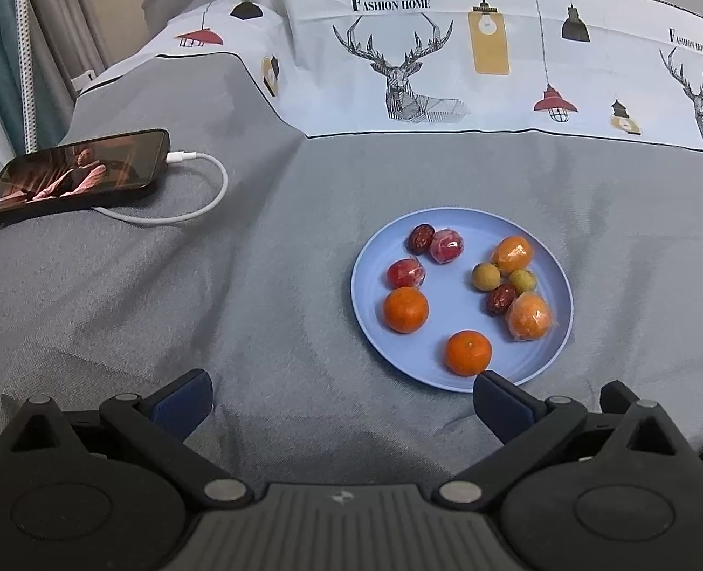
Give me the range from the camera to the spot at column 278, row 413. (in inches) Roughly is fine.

Depth: 11 in.

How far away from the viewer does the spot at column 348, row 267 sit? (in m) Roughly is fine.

About 0.39 m.

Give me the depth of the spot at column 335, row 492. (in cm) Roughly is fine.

Roughly 6 cm.

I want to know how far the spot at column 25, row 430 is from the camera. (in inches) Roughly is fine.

Close to 3 in.

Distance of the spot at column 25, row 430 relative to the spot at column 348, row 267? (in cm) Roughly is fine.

Estimated: 33 cm.

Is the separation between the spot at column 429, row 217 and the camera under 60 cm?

Yes

